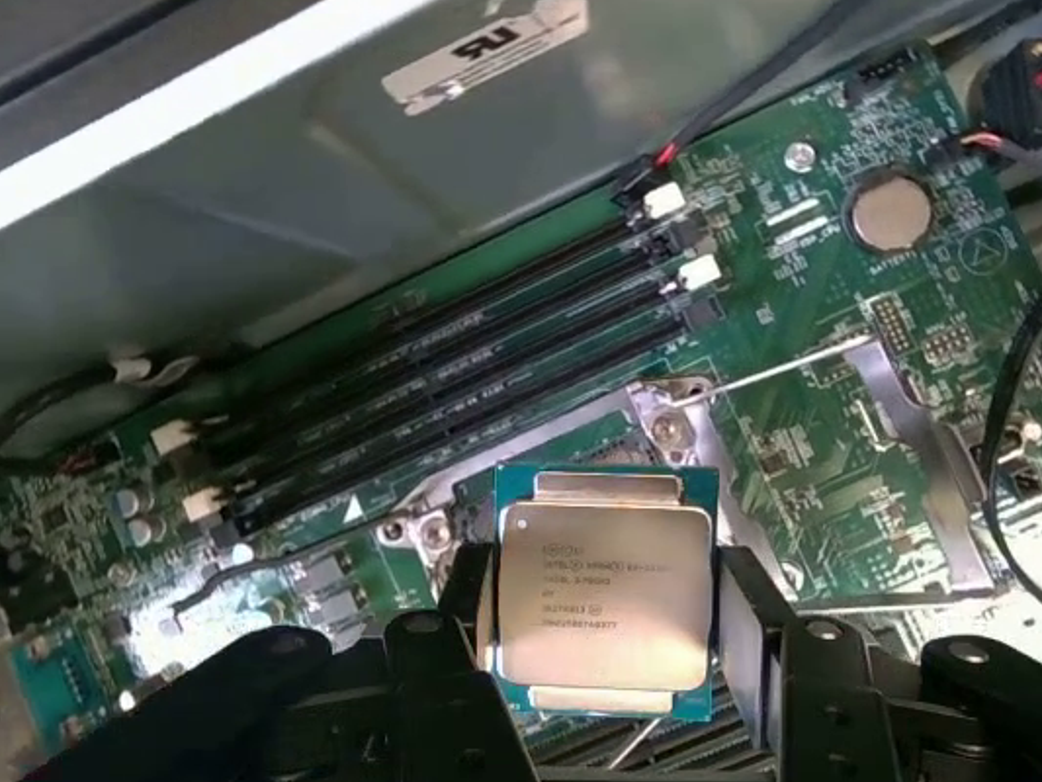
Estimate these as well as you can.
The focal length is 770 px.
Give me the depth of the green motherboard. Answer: 212 mm, roughly.
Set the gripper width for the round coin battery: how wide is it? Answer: That'd be about 24 mm.
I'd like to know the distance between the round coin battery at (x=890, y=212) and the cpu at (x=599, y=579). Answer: Close to 131 mm.
